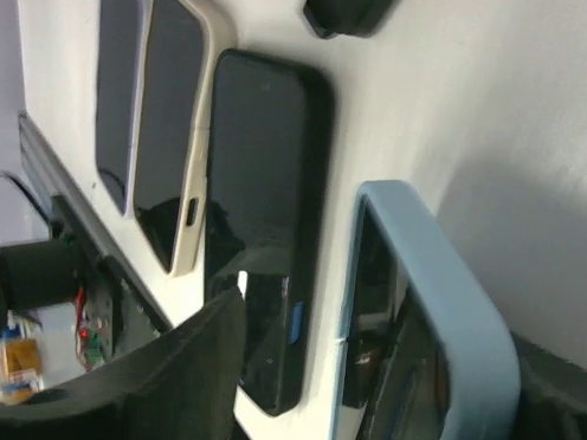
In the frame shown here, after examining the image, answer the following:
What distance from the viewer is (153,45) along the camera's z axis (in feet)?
0.912

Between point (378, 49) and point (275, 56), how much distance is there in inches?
2.14

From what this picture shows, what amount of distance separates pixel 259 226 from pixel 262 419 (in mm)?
105

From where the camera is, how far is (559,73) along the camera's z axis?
4.41 inches

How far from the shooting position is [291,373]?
214 millimetres

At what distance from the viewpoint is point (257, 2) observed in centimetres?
21.1

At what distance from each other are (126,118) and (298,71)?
18.0cm

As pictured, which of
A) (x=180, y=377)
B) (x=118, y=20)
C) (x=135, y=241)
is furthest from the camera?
(x=135, y=241)

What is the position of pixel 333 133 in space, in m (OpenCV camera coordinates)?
(0.014, -0.030, 0.180)

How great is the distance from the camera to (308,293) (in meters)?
0.202

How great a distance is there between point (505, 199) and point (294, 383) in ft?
0.424

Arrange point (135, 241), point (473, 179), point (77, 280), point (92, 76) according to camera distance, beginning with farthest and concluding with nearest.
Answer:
point (77, 280), point (92, 76), point (135, 241), point (473, 179)

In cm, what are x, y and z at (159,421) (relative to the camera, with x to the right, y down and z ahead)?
(-2.0, 3.1, 7.8)

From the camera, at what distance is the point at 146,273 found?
371mm

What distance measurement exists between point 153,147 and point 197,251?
63 millimetres

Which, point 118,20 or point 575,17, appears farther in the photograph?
point 118,20

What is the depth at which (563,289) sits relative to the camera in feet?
0.380

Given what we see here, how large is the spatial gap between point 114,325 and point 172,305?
11.5cm

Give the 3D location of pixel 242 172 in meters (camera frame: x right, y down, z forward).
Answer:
(-0.021, -0.020, 0.218)

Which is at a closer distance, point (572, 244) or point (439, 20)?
point (572, 244)

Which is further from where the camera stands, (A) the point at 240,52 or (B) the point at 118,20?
(B) the point at 118,20

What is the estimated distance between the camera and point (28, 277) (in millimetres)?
458

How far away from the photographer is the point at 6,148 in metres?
0.725
